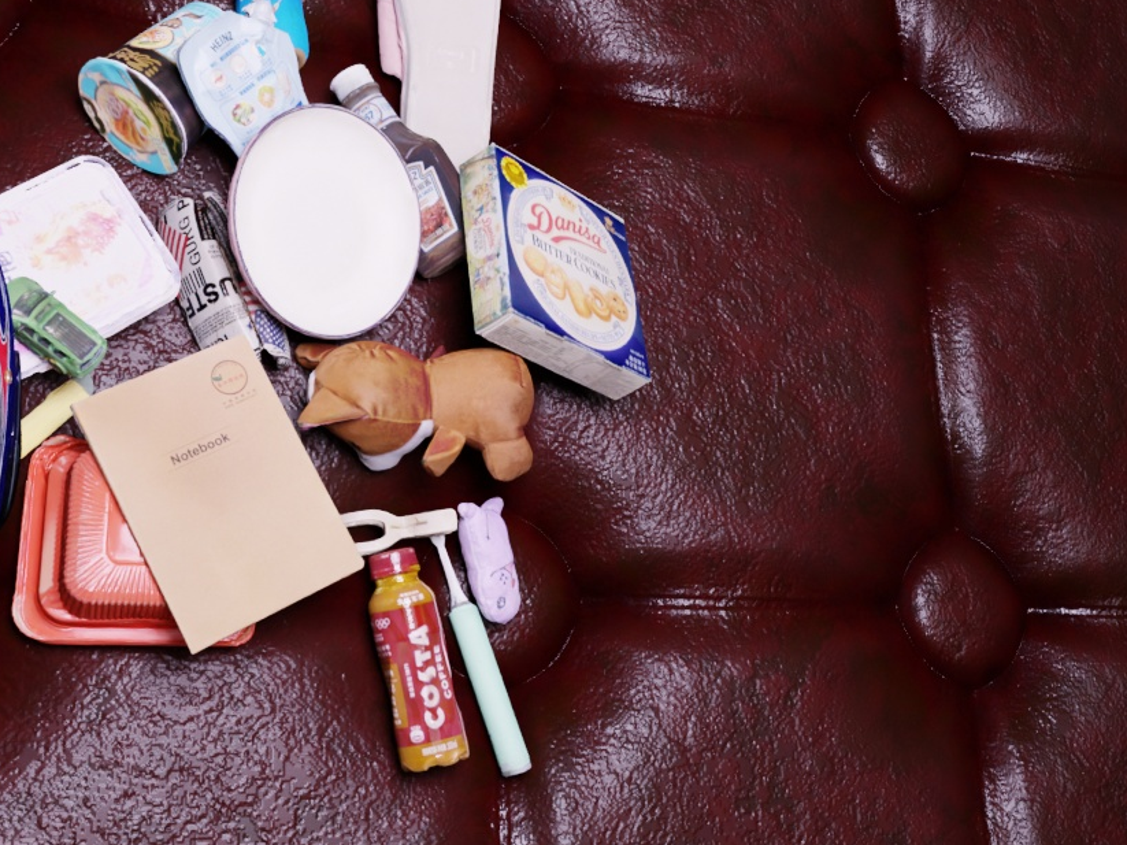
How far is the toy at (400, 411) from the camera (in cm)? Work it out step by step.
Opposite edges: (307, 402), (530, 417)
Real size parallel to the image plane ≈ 18.8 cm
Apparent size = √((530 - 307)² + (417 - 402)²) = 224 px
Focal length ≈ 1260 px
Depth = focal length · real size / apparent size = 1260 · 18.8 / 224 = 105.8 cm
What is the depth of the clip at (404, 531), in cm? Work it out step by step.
Opposite edges: (355, 543), (457, 520)
Real size parallel to the image plane ≈ 8.6 cm
Apparent size = √((457 - 355)² + (543 - 520)²) = 105 px
Depth = focal length · real size / apparent size = 1260 · 8.6 / 105 = 103.2 cm
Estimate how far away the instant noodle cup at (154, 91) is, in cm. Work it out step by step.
Opposite edges: (174, 11), (173, 173)
Real size parallel to the image plane ≈ 13.6 cm
Apparent size = √((174 - 173)² + (173 - 11)²) = 162 px
Depth = focal length · real size / apparent size = 1260 · 13.6 / 162 = 105.8 cm
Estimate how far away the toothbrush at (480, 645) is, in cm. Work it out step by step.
Opposite edges: (437, 535), (518, 774)
Real size parallel to the image plane ≈ 21.3 cm
Apparent size = √((518 - 437)² + (774 - 535)²) = 252 px
Depth = focal length · real size / apparent size = 1260 · 21.3 / 252 = 106.5 cm
